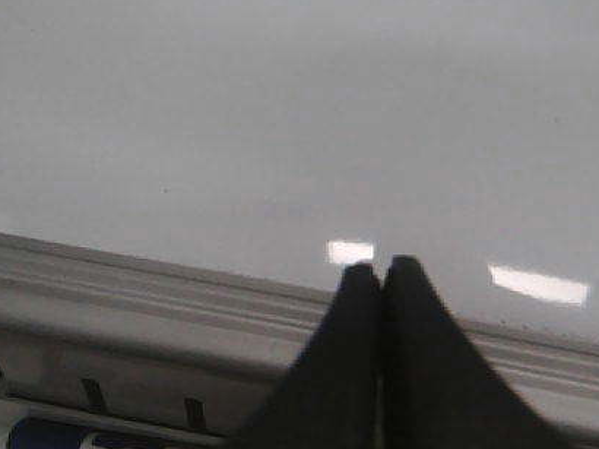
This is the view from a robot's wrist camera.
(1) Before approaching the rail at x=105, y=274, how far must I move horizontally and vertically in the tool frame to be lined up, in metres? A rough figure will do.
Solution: left: 0.09 / down: 0.06
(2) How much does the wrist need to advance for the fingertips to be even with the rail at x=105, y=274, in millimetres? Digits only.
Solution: 114
